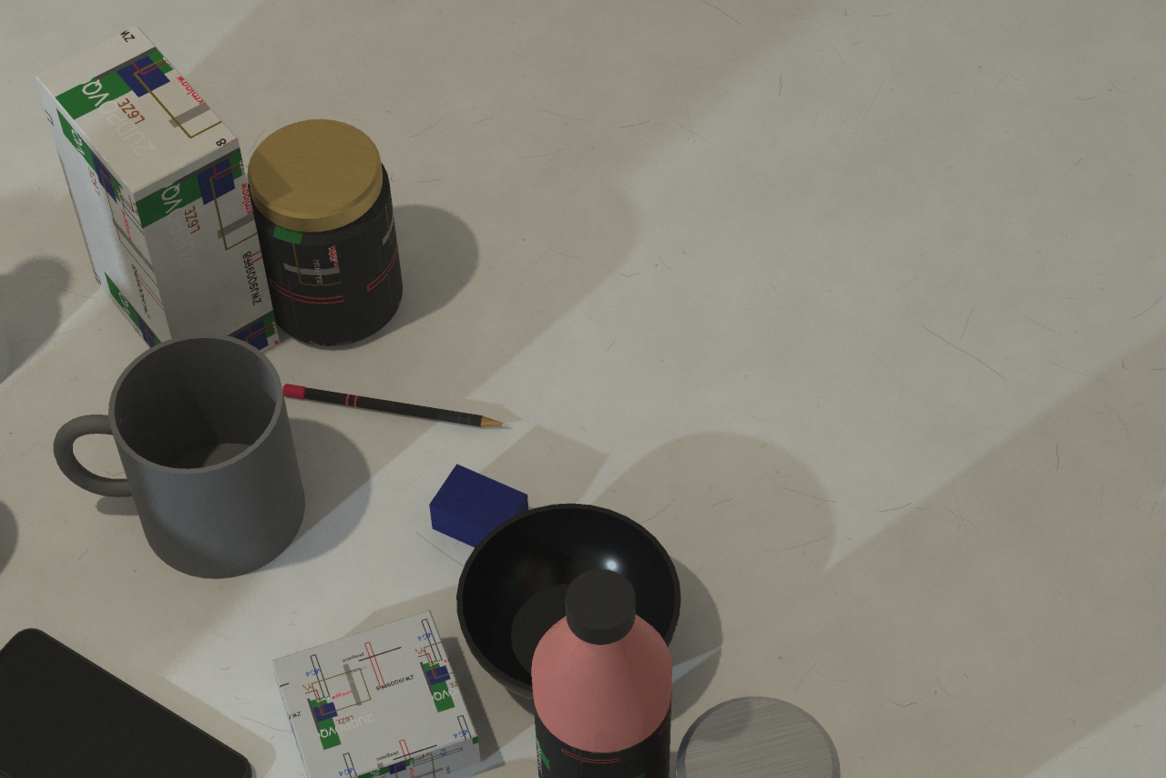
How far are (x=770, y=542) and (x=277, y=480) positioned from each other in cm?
26.5

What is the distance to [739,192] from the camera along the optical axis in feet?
4.47

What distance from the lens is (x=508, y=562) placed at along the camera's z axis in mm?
1185

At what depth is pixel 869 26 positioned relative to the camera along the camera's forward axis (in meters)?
1.44

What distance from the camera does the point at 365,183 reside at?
3.993 ft

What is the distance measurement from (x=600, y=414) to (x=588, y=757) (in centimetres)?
29.3

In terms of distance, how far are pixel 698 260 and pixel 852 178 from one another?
4.49 inches

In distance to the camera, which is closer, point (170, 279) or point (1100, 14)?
point (170, 279)

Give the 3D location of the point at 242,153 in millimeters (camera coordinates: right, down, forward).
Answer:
(-209, -145, 1388)

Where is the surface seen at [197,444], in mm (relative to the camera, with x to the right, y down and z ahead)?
(-213, 30, 1248)

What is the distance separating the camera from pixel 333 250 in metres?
1.22

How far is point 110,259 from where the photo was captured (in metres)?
1.26

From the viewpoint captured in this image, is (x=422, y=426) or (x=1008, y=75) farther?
(x=1008, y=75)

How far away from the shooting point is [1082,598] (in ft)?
3.90

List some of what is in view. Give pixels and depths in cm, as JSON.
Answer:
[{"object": "mug", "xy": [199, 427], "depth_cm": 123.7}, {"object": "box", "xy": [378, 704], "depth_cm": 112.5}]

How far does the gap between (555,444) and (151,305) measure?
0.23m

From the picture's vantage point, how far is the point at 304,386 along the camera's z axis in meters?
1.27

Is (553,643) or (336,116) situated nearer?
(553,643)
